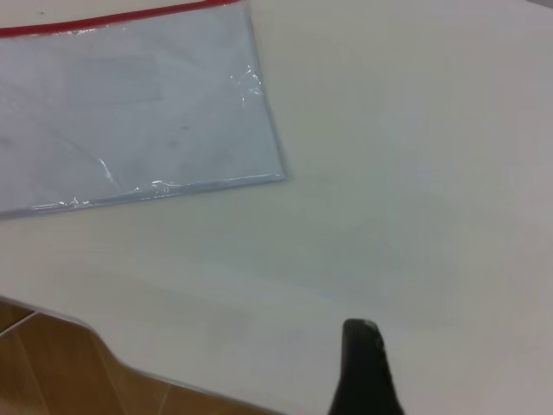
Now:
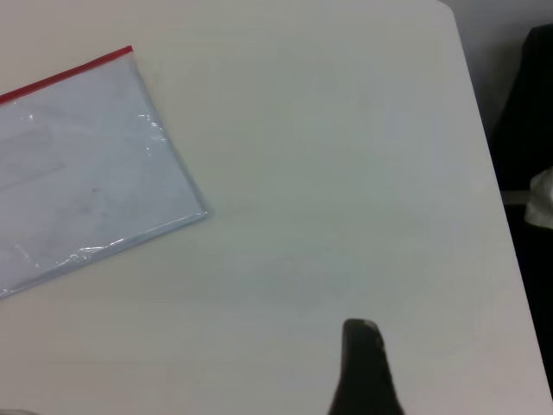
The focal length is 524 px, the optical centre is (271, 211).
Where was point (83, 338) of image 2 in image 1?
[146, 265]
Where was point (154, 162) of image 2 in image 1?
[246, 114]
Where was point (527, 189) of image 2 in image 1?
out of view
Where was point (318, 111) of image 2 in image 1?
[420, 100]
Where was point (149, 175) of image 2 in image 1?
[239, 125]
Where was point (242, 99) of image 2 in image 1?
[346, 71]
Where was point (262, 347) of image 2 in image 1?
[311, 319]
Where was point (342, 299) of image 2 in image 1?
[400, 294]
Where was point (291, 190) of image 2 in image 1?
[374, 174]
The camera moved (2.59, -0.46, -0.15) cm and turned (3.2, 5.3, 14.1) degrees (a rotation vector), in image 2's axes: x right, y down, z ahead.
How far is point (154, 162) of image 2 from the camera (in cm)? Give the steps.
Match in image 1: (246, 114)
Lens distortion: small
Corrected for the turn = (246, 114) rotated by (-3.2, -5.3, -14.1) degrees = (178, 158)
Shift in x = 178 − 154 = 24 px
Pixels from centre = 178 − 271 = -93 px
Depth = (focal length × move right − pixels from centre × move ahead) / shift = (524 × 2.59 − (-93) × (-0.15)) / 24 = (1357.16 − 13.95) / 24 = 1343.21 / 24 = 56.0 cm
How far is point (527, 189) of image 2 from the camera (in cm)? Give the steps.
Match in image 1: out of view, so can't triangulate
Depth ≈ 93.1 cm
